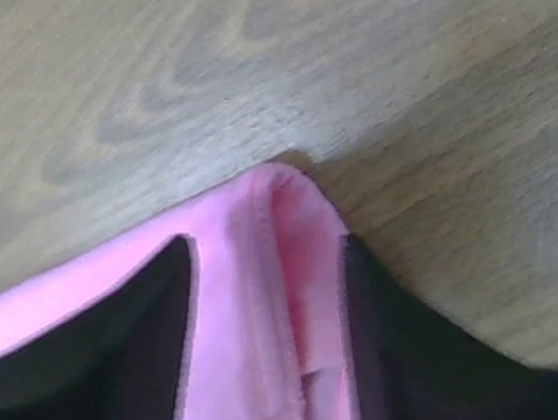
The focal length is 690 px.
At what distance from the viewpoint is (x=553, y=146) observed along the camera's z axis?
14.8 centimetres

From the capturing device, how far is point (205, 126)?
17.4 cm

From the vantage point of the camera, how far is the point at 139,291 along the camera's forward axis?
0.368 ft

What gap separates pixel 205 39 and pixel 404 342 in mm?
104

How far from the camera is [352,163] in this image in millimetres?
164

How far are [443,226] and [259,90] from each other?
5.5 centimetres

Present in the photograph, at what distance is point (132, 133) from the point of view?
0.593ft

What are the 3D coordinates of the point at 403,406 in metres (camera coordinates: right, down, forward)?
(0.012, 0.019, 0.066)

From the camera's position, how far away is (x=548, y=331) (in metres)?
0.159

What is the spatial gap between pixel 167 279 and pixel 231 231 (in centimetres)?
5.5

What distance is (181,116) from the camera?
17.5 cm

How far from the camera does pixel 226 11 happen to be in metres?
0.164

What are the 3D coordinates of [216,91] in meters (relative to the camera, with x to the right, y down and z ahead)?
(-0.016, -0.030, 0.170)

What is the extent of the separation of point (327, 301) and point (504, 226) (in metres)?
0.046

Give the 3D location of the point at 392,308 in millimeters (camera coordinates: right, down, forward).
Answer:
(17, 14, 101)

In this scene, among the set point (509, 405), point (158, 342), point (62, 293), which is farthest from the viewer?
point (62, 293)

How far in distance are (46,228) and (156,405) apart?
10.4 centimetres

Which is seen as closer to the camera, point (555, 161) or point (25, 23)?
point (555, 161)

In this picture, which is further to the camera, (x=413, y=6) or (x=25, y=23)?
(x=25, y=23)

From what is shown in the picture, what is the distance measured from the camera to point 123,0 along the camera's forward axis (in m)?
0.172

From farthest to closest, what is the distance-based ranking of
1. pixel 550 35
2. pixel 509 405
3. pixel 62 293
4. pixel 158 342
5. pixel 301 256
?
pixel 62 293 → pixel 301 256 → pixel 550 35 → pixel 158 342 → pixel 509 405

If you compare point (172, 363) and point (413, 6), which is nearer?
point (172, 363)
